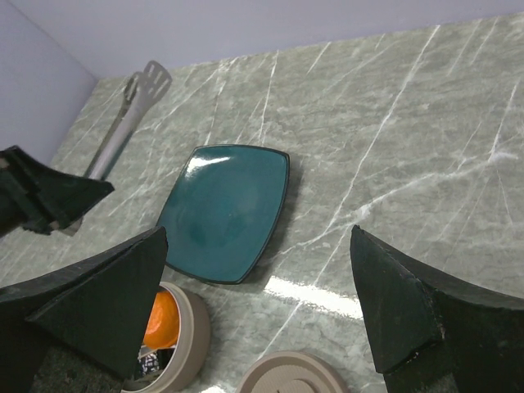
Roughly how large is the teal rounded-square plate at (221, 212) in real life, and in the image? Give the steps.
Real size ≈ 18.4 cm
Opposite edges: (197, 277), (245, 146)
Size in the image = sqrt((245 - 197)^2 + (277 - 146)^2) = 140 px
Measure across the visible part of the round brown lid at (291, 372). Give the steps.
Real size ≈ 8.6 cm
Opposite edges: (247, 372), (336, 372)
Size in the image = 336 - 247 = 89 px
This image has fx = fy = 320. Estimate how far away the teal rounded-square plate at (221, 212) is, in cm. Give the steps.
Distance from the camera = focal length * real size / size in the image = 320 * 18.4 / 140 = 42.1 cm
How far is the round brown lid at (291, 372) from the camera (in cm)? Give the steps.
Distance from the camera = focal length * real size / size in the image = 320 * 8.6 / 89 = 30.9 cm
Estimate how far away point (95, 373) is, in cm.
9.0
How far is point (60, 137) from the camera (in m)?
0.784
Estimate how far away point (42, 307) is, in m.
0.070
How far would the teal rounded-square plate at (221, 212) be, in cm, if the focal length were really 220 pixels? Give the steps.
Distance from the camera = focal length * real size / size in the image = 220 * 18.4 / 140 = 28.9 cm
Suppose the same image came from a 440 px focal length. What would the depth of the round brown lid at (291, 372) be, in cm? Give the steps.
Distance from the camera = focal length * real size / size in the image = 440 * 8.6 / 89 = 42.5 cm
